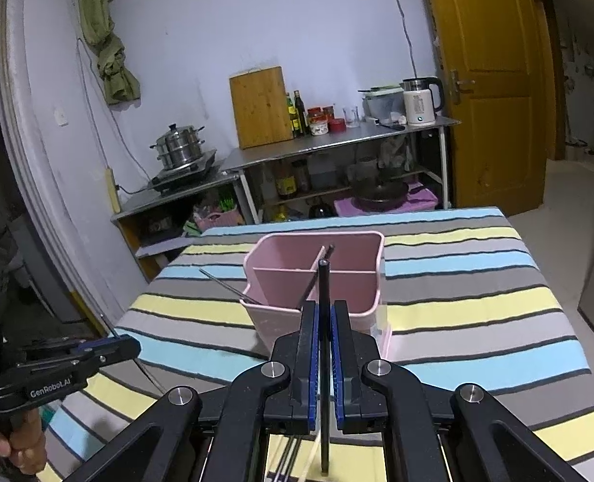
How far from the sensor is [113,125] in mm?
1441

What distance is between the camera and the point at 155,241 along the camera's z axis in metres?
1.526

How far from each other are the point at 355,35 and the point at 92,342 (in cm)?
184.2

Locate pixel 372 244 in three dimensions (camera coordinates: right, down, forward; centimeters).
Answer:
(8.1, 0.4, 31.6)

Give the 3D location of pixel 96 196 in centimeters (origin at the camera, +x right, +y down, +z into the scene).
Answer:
(-102.0, -21.7, 124.7)

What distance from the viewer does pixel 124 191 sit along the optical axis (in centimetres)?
150.2

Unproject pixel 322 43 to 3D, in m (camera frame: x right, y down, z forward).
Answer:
(0.125, -1.138, 1.441)

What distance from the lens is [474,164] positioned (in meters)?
1.457

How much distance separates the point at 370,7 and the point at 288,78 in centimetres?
68.6

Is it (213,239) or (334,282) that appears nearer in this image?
(334,282)

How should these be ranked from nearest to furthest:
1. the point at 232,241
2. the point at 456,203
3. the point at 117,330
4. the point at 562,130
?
the point at 117,330 → the point at 232,241 → the point at 456,203 → the point at 562,130

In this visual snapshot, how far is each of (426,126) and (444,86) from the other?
1.003 feet

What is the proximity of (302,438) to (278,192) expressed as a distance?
1535mm

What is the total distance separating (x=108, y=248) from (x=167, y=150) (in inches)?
23.02

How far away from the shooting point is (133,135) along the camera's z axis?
1.607 m

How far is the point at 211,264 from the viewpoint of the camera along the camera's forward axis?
0.607 m

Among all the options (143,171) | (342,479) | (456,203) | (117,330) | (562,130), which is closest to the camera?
(342,479)

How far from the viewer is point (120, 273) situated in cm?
137.7

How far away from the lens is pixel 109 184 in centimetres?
130.6

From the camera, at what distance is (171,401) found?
0.066m

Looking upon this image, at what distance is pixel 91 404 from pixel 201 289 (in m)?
0.305

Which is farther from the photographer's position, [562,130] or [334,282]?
[562,130]

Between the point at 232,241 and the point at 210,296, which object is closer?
the point at 210,296
